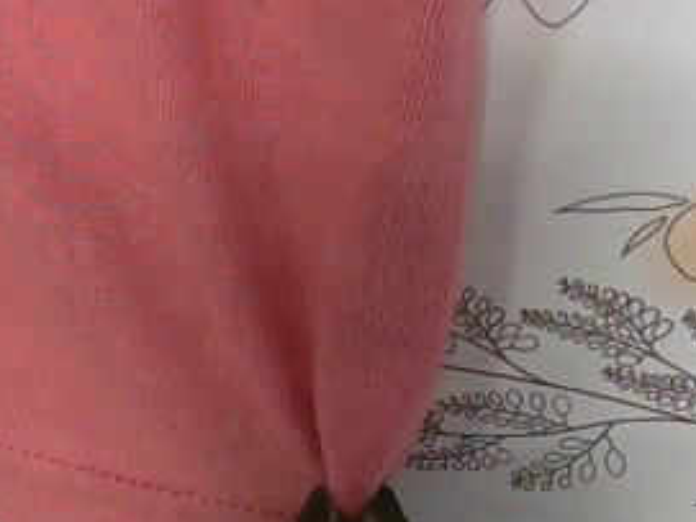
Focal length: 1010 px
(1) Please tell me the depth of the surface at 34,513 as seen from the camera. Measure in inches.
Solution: 6.5 in.
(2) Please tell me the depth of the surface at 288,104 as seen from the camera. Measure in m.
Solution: 0.124 m.
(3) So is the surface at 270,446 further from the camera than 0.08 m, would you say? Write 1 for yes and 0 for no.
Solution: 1
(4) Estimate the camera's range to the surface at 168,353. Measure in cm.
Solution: 14.3 cm.
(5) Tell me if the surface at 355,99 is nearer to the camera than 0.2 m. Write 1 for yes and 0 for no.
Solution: 1
